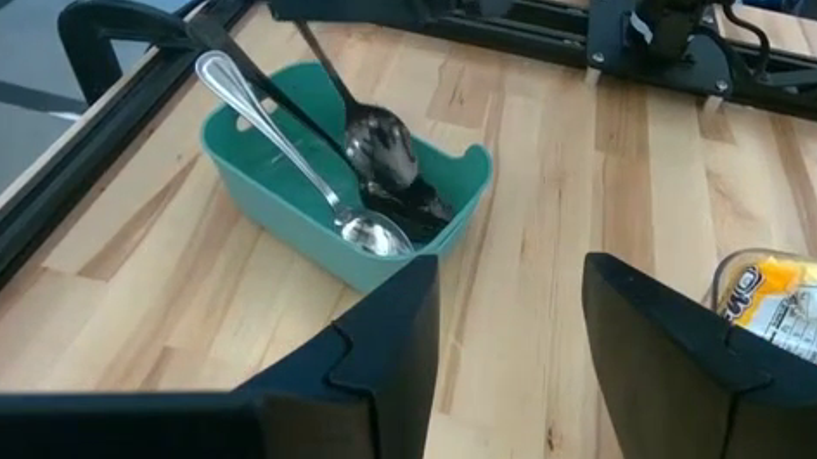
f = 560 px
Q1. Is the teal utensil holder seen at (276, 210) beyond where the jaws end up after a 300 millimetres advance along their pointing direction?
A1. No

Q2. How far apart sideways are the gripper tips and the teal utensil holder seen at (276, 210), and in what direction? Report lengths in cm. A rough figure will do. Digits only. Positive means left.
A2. 11

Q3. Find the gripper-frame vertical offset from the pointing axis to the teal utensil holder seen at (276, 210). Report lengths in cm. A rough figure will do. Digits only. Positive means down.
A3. 6

